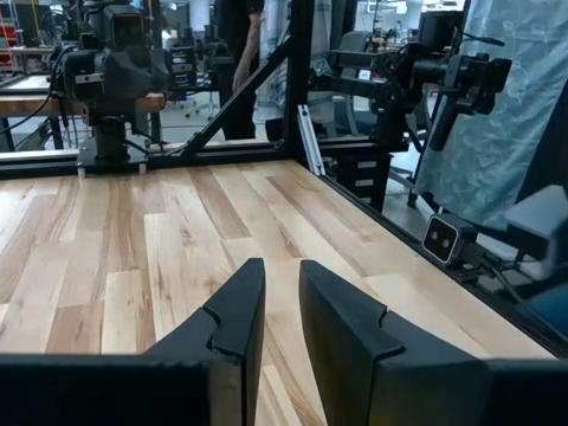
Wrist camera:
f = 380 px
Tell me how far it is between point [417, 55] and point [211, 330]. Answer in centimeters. approx. 87.2 cm
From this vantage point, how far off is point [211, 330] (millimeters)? approx. 65 mm
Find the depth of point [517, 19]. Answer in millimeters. approx. 1700 mm
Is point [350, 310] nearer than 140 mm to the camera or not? yep
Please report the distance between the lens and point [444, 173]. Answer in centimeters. approx. 217.8 cm
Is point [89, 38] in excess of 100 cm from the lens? nope
